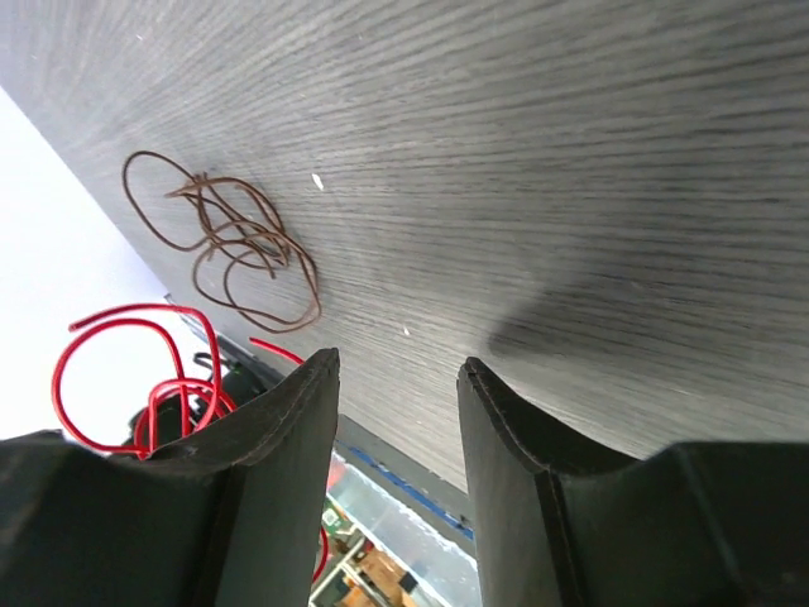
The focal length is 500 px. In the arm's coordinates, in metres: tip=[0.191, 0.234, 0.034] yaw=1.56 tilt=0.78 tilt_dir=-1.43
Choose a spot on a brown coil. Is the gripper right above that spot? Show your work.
Brown coil: at (273, 253)
Going straight down, the gripper lands at: (439, 324)
Error right in the image ≈ -0.098 m
Error up in the image ≈ -0.045 m (measured in the arm's xy plane; from this camera angle, the point appears above the landing spot)
Image right, in the arm's axes = (cos(yaw), sin(yaw)) = (cos(1.56), sin(1.56)) = (0.011, 1.000)
Image up, in the arm's axes = (-sin(yaw), cos(yaw)) = (-1.000, 0.011)
Move = error right · image right + error up · image up = -0.098 · (0.011, 1.000) + (-0.045) · (-1.000, 0.011) = (0.044, -0.098) m
Goal = tip + move = (0.191, 0.234) + (0.044, -0.098) = (0.235, 0.136) m
Distance to move = √(0.044² + (-0.098)²) = 0.107 m
Lined up (within 0.02 m)? 0.107 ≥ 0.02, so no
